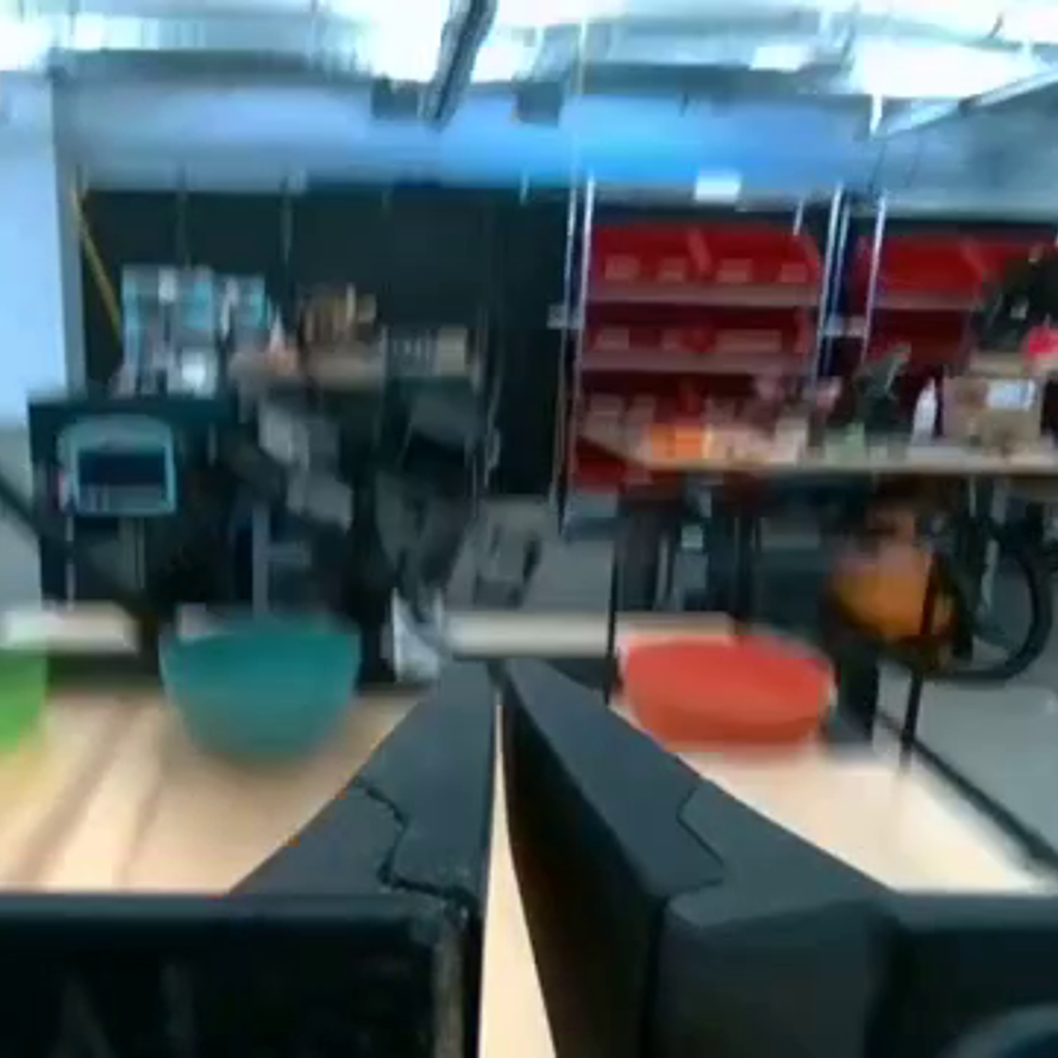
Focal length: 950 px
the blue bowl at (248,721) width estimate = 129 mm
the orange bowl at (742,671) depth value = 726 mm
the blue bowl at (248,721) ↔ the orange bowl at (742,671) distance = 375 mm
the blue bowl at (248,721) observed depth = 647 mm
